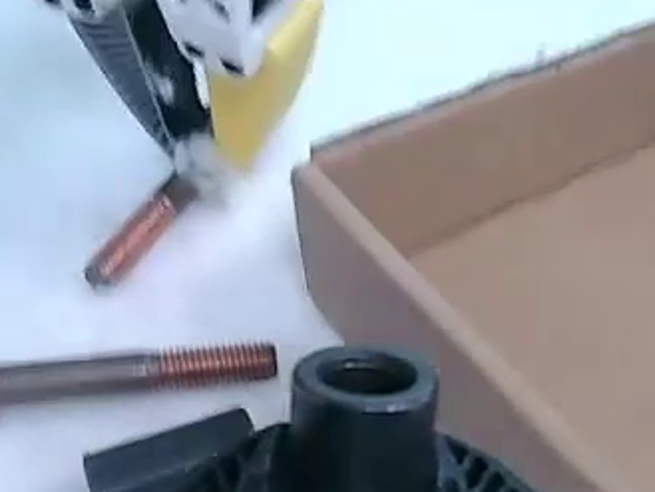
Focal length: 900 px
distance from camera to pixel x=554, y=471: 15.4 centimetres.
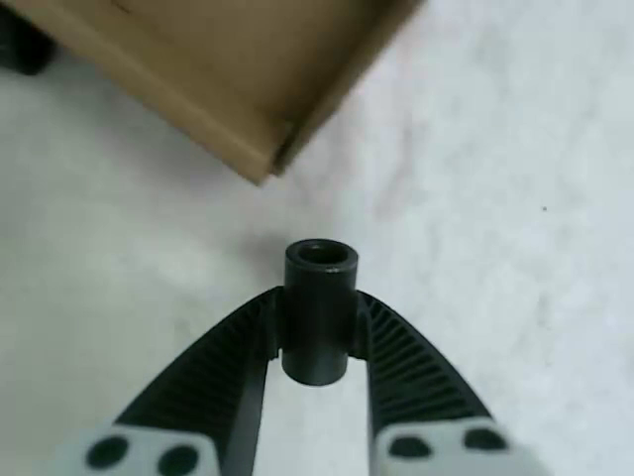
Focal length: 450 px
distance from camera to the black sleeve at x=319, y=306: 11.3 centimetres.
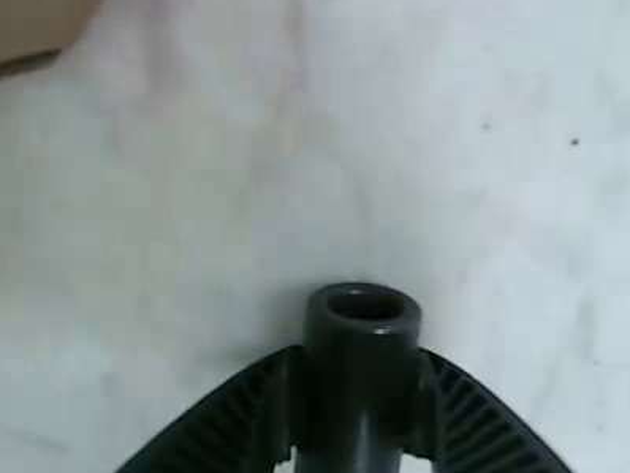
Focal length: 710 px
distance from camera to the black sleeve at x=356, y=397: 11.5 centimetres.
